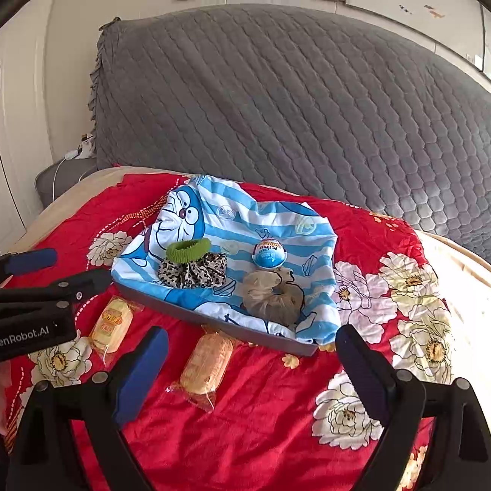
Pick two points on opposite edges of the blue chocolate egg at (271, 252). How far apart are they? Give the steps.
True size ~ 5.0 cm
Edges: (254, 263), (282, 246)
Size in pixels = sqrt((282 - 254)**2 + (263 - 246)**2) = 33 px
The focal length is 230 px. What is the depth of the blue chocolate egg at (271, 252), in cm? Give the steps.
Distance = focal length * true size / size in pixels = 230 * 5.0 / 33 = 34.8 cm
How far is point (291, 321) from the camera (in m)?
0.283
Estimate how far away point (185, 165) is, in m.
0.648
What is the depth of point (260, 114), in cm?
52.7
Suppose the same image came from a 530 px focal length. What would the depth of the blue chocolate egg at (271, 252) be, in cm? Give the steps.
Distance = focal length * true size / size in pixels = 530 * 5.0 / 33 = 80.3 cm
